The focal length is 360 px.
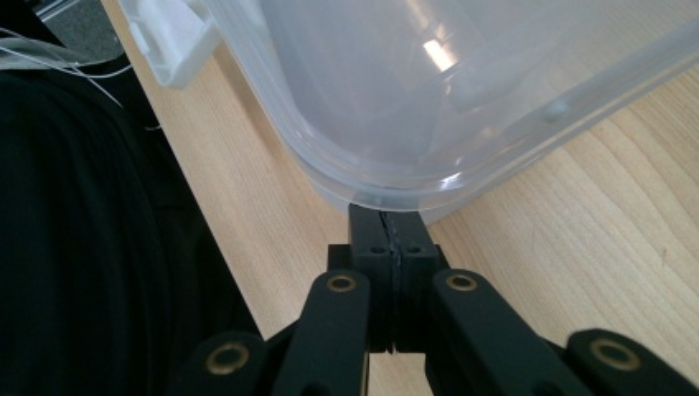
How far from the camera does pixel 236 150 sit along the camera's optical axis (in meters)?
0.24

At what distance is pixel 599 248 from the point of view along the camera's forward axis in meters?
0.20

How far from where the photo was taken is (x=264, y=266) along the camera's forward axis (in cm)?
22.1

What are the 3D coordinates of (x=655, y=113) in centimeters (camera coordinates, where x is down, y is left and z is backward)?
(-5.0, -17.9, -20.8)

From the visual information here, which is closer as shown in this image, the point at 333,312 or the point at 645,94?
the point at 333,312

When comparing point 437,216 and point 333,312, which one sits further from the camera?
point 437,216

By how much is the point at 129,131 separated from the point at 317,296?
0.28m

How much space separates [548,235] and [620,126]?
79 mm

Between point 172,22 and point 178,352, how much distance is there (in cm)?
20.6

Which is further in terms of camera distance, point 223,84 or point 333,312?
point 223,84

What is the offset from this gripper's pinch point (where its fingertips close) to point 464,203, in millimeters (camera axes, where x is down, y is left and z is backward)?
(-3, -59, -99)

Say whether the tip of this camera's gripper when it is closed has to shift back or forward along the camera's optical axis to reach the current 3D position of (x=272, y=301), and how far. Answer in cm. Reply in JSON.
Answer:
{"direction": "forward", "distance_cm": 10.4}

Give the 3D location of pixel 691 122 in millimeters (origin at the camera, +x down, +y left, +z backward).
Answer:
(-43, -196, -204)

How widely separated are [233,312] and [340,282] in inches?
9.16

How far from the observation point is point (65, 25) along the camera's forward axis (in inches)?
41.79

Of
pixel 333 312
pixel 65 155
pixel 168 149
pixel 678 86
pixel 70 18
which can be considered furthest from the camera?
pixel 70 18

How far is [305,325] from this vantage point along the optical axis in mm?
58

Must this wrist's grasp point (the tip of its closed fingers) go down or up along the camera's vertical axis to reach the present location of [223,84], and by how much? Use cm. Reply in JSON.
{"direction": "up", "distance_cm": 8.6}

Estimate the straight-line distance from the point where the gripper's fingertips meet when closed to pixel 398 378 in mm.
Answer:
129

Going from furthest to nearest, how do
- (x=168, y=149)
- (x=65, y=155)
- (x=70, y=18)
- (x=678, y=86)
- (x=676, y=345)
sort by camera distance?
(x=70, y=18) → (x=168, y=149) → (x=65, y=155) → (x=678, y=86) → (x=676, y=345)

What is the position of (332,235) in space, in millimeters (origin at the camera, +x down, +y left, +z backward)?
(23, 10, -220)

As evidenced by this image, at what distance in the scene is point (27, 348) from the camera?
18.6cm

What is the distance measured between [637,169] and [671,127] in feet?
0.10

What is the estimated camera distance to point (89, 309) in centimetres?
21.0

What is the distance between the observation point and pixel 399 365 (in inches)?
7.88

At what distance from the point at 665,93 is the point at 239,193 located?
26.5 cm

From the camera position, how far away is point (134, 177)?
25.9cm
